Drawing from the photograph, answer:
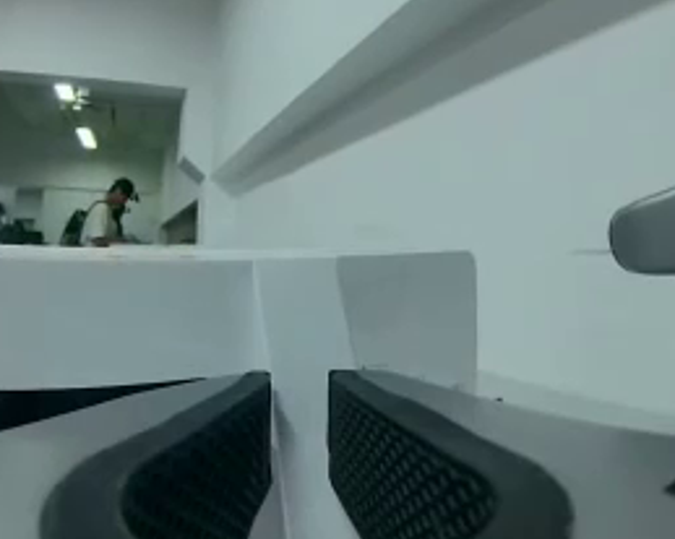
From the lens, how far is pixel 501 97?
68.8cm

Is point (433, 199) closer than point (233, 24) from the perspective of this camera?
Yes

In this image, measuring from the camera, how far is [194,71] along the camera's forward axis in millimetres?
2356

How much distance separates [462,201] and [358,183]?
0.43 meters

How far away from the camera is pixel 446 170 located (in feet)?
2.77

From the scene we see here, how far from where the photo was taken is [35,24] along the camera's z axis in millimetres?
1812

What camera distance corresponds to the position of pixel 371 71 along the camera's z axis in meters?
0.98

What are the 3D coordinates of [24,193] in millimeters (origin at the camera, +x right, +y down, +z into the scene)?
(-3805, -764, 3897)

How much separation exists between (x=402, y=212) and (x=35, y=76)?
2.55 meters

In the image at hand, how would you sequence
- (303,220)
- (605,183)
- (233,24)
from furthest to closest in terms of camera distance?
(233,24) → (303,220) → (605,183)

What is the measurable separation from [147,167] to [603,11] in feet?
16.87

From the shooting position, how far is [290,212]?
5.441 ft

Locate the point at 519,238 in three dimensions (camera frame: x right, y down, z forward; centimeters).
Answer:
(33.4, -4.8, 69.8)

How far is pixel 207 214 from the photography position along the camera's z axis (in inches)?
99.55

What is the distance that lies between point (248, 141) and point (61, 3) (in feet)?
6.22

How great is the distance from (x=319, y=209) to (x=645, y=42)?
1.11 m

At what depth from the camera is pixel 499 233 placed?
2.419 ft

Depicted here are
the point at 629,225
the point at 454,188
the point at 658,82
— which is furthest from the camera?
the point at 454,188

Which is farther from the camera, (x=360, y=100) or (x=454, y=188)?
(x=360, y=100)

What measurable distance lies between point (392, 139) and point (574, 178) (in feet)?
1.72

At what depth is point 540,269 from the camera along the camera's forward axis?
0.66 m

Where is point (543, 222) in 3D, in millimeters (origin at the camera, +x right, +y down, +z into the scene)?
(358, -70, 650)

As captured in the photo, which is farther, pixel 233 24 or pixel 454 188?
pixel 233 24
